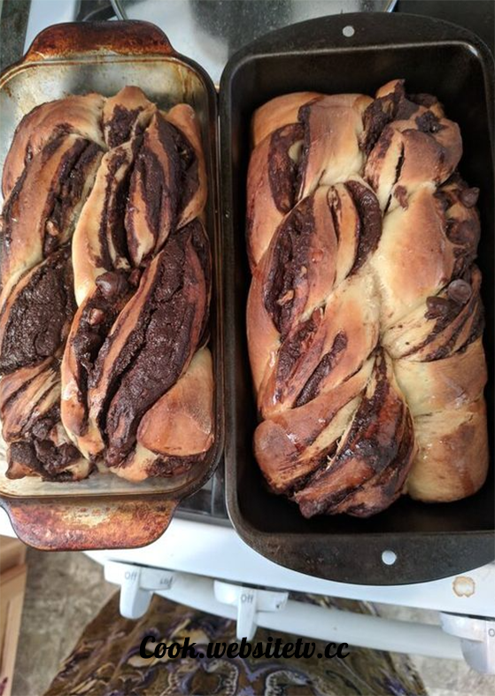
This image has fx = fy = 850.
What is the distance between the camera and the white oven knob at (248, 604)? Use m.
0.517 m

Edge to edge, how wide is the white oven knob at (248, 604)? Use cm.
4.1 cm

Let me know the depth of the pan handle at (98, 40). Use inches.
19.5 in

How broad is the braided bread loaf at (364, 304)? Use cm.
12.3 cm

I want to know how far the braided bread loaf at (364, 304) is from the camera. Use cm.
44.9 cm

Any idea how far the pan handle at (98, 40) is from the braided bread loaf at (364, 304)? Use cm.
21.9 cm

